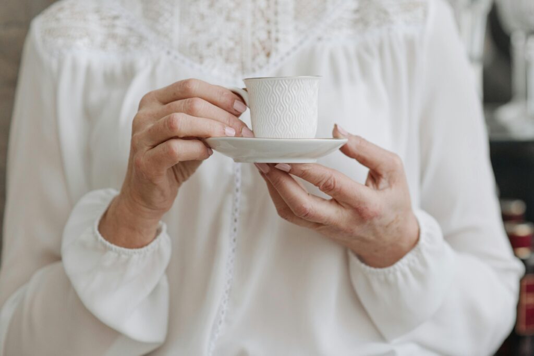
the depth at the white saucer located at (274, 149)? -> around 701 mm
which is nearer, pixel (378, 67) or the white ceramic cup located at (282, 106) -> the white ceramic cup located at (282, 106)
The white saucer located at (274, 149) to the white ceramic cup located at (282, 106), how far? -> around 80 mm
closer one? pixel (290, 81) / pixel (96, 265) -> pixel (290, 81)
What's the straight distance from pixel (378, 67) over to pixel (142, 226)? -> around 333 mm
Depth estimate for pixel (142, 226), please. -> around 869 mm
